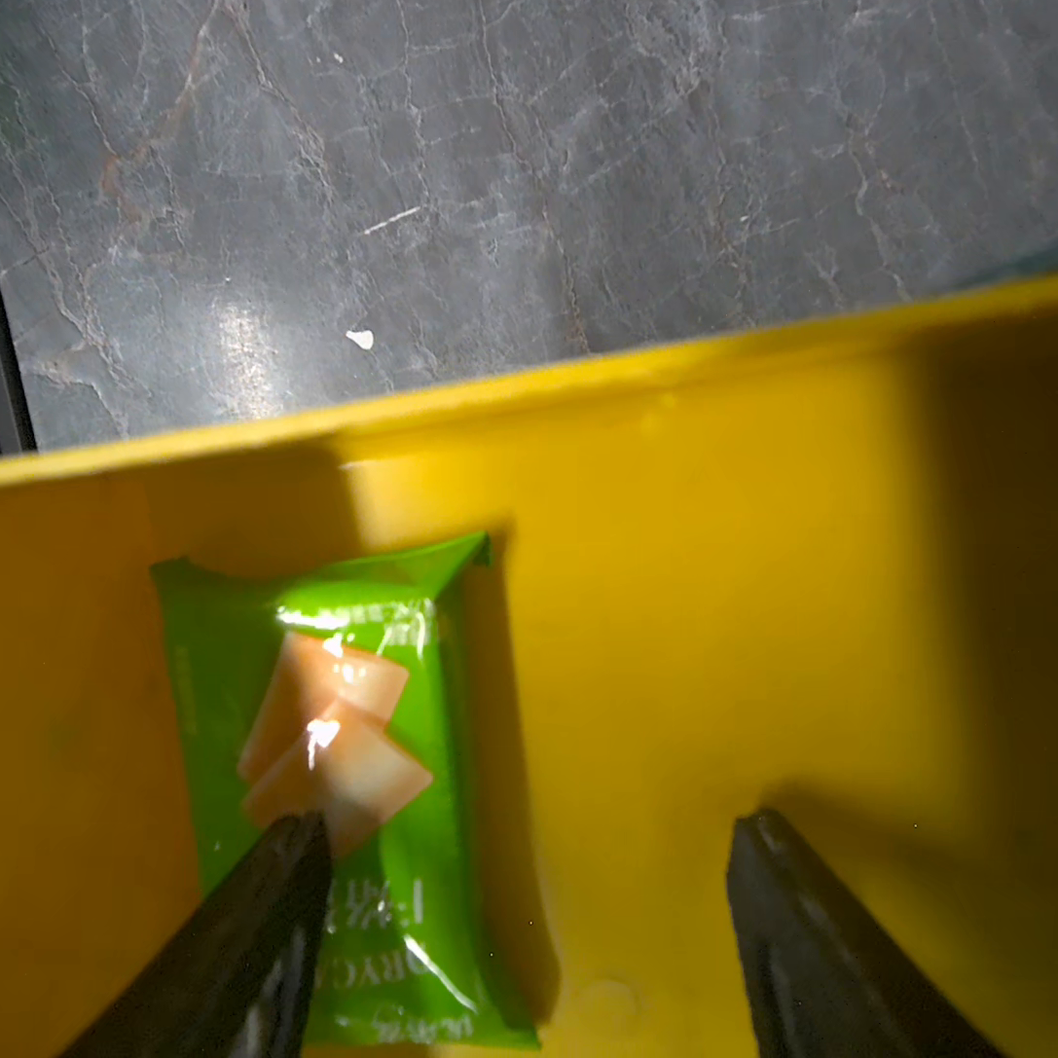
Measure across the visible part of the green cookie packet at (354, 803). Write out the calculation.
True span ≈ 4.3 cm
Endpoints: (193, 820), (471, 792)
Span in pixels = sqrt((471 - 193)^2 + (820 - 792)^2) = 279 px
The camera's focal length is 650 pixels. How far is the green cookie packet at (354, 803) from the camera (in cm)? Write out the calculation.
Distance from the camera = focal length * true span / span in pixels = 650 * 4.3 / 279 = 10.0 cm
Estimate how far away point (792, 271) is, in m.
0.247
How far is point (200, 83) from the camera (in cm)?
24.8
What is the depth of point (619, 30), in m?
0.242
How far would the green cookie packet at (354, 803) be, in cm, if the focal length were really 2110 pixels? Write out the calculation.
Distance from the camera = focal length * true span / span in pixels = 2110 * 4.3 / 279 = 32.5 cm
